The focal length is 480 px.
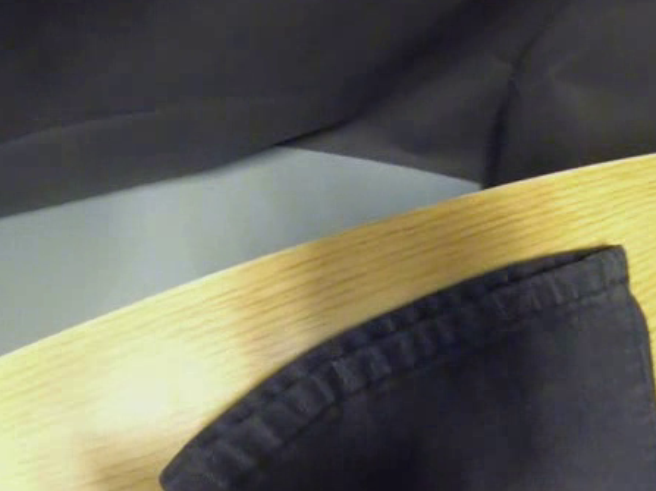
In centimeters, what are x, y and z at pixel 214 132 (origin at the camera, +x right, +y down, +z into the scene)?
(-19.4, -23.7, 80.8)

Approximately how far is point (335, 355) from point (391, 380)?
0.064 feet

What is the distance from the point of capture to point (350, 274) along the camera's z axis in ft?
0.470

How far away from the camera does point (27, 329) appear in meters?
0.875

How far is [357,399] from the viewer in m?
0.128

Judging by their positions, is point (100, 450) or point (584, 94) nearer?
point (100, 450)

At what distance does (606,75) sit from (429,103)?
13.28 inches

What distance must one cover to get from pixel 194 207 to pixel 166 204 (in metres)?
0.063

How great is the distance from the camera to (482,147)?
0.943 m

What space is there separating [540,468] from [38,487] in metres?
0.168

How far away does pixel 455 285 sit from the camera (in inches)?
5.75

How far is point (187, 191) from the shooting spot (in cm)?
98.9

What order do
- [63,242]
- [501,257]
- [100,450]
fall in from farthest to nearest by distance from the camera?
[63,242], [501,257], [100,450]

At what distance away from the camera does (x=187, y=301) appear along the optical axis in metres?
0.131

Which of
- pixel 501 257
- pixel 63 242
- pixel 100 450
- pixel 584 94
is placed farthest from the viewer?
pixel 63 242

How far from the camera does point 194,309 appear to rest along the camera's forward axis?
0.131 meters

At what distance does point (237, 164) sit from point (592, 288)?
0.933 meters

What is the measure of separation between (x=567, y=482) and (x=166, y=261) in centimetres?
92.1

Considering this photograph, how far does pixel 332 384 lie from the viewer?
0.127 metres

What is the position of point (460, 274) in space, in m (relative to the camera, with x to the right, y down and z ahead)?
(0.043, 0.010, 0.150)

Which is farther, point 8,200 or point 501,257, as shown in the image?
point 8,200

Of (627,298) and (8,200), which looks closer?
(627,298)

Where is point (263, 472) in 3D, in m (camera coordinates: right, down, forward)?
(-0.018, 0.071, 0.115)
